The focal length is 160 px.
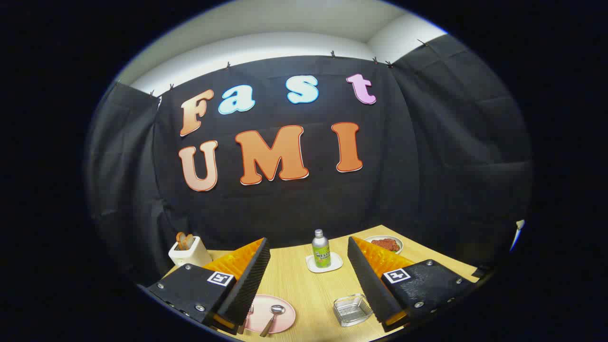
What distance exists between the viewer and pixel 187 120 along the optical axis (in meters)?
0.66

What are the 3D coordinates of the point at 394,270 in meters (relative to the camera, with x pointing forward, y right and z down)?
(0.072, 0.056, 0.069)

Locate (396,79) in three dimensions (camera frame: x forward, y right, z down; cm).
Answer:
(80.4, 68.2, -86.7)

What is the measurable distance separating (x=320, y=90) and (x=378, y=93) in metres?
0.40

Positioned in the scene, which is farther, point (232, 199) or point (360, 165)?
point (360, 165)

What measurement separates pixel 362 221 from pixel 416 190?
18.25 inches

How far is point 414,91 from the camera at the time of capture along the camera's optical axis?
2.442 feet

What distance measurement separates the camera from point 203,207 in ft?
2.38

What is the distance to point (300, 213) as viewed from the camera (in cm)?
79.2

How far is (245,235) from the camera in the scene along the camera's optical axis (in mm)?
766

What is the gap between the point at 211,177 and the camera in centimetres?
71.8

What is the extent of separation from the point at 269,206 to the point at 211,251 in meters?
0.45

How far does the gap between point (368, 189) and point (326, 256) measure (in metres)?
0.52

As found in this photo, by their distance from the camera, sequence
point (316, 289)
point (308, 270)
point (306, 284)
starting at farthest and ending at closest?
point (308, 270)
point (306, 284)
point (316, 289)

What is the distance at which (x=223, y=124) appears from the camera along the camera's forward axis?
2.282 ft

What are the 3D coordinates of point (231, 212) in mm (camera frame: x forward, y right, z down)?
(747, -412, 212)

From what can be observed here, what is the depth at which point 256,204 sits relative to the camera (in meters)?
0.76

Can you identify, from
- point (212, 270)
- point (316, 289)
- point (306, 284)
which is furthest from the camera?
point (306, 284)

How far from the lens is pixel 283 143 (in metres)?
0.74

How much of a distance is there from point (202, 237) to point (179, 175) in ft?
1.49

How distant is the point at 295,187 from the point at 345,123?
0.48 metres

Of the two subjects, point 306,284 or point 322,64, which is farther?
point 322,64
